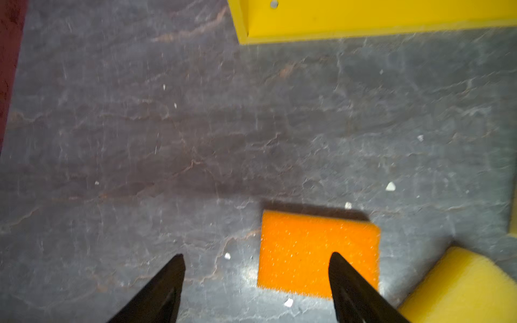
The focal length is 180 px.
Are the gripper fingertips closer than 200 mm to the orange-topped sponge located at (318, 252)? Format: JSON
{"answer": true}

